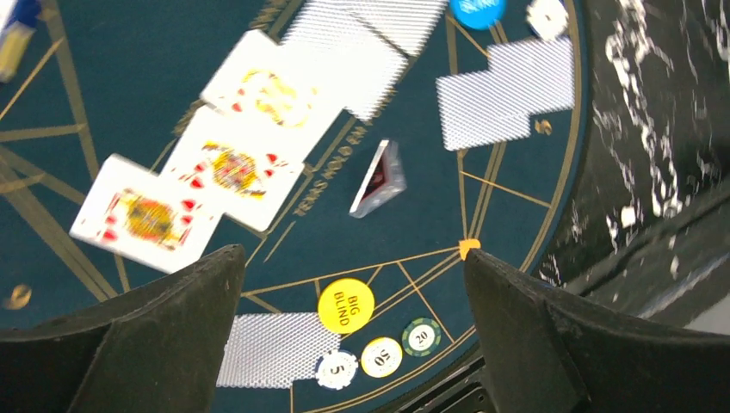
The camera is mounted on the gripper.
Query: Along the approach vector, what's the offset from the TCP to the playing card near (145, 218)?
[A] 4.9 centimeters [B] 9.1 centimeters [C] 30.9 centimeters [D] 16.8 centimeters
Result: [B]
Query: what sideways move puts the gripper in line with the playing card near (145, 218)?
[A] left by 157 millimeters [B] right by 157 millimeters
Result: [A]
